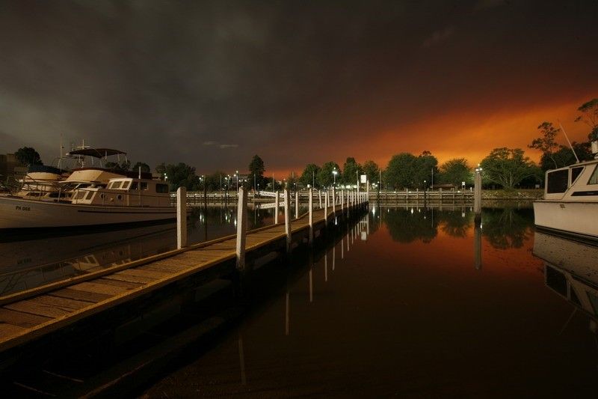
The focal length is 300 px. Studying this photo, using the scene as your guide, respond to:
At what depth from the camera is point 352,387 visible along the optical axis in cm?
365

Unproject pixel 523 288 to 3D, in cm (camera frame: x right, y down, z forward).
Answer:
(554, 219, 730)

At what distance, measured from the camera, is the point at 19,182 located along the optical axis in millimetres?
19969

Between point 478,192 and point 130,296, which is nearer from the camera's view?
point 130,296

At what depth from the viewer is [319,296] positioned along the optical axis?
7.06 meters

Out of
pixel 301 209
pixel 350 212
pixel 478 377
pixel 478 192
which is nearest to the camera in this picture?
pixel 478 377

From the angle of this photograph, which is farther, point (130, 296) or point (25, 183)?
point (25, 183)

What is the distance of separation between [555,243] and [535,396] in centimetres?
1259

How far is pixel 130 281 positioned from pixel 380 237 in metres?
13.4

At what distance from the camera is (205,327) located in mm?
5223

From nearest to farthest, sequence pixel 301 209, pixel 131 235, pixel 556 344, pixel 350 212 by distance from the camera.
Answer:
pixel 556 344, pixel 131 235, pixel 350 212, pixel 301 209

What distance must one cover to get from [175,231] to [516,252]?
18.3 metres

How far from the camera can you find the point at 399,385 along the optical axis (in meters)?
3.69

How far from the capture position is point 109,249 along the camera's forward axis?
1296 centimetres

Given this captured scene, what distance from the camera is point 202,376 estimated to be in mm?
3859

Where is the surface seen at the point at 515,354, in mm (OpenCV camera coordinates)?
(3161, 2260, 4324)

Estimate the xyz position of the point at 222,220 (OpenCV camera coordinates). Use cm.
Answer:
(-697, 190, 2692)

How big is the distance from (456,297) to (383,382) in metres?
3.90

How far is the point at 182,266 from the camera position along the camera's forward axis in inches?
218

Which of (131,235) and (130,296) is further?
(131,235)

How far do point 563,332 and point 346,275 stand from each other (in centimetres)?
491

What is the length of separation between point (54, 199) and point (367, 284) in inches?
761

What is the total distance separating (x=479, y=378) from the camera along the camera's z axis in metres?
3.80
